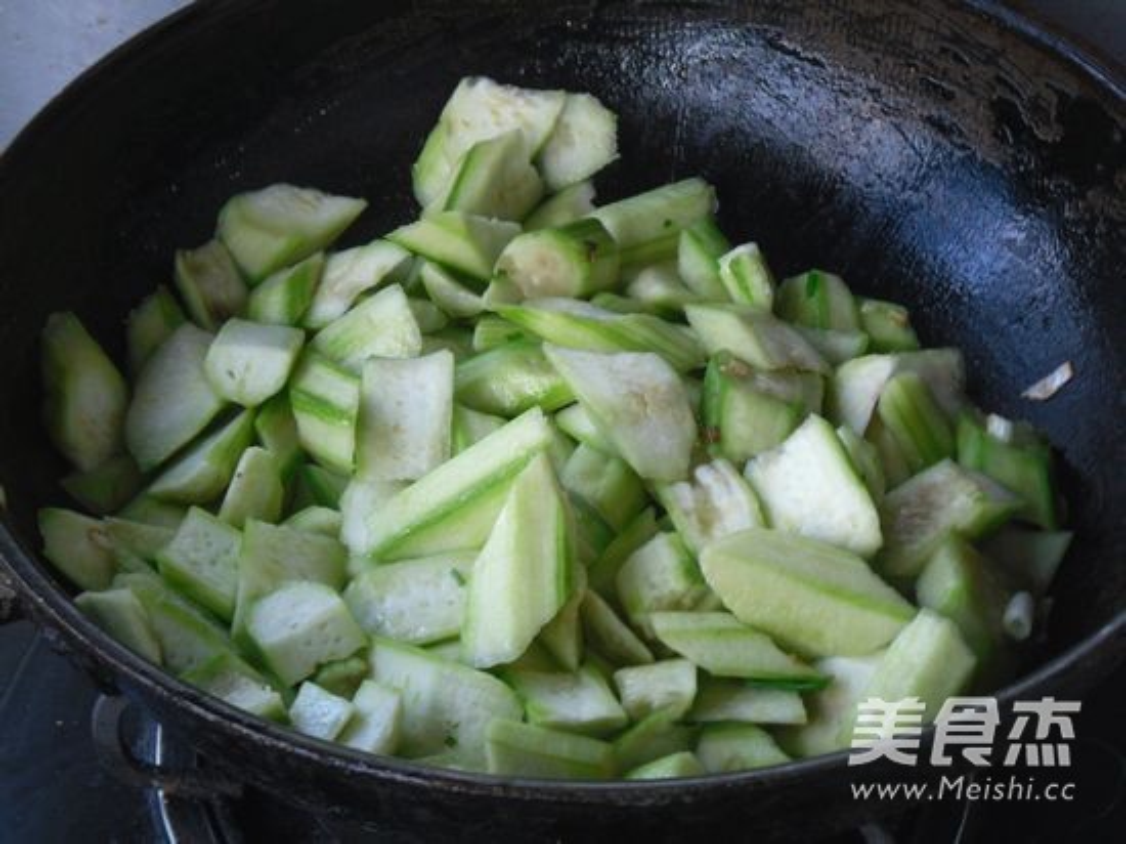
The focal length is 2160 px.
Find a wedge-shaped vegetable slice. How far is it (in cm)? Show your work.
Location: (805, 593)
Edges: (701, 556), (901, 627)
Size in the image = √((901 − 701)² + (627 − 556)²) = 212 px
Actual size ≈ 5.4 cm
Distance = focal length × actual size ÷ size in the image = 2160 × 5.4 ÷ 212 = 55.0 cm
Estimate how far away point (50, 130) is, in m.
0.609
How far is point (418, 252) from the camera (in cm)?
64.8
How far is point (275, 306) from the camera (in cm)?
64.6
